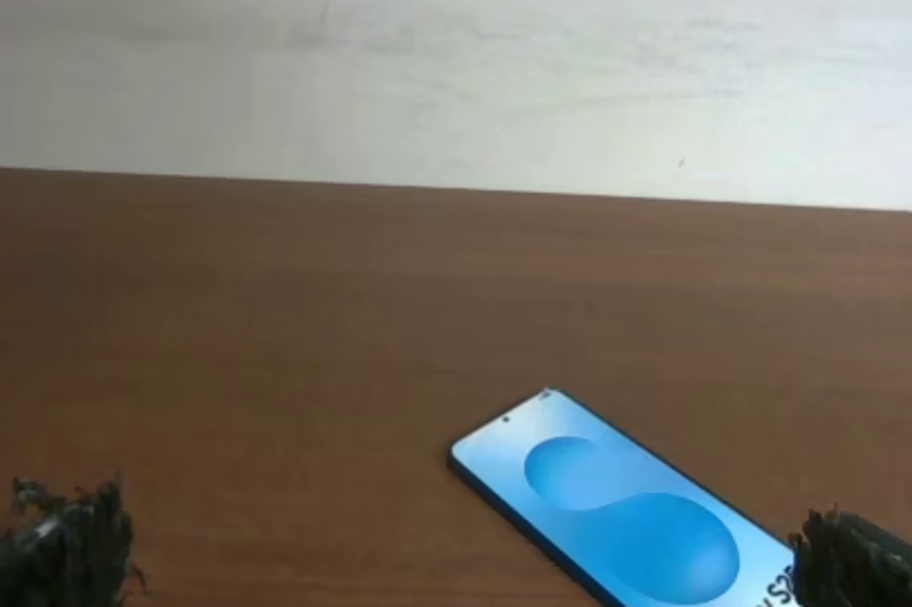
From the tips of the fingers, how far forward along the approach axis is the phone in cm? Just the number.
14.7
From the jaws, how far left or right is the phone in cm?
right by 7.6
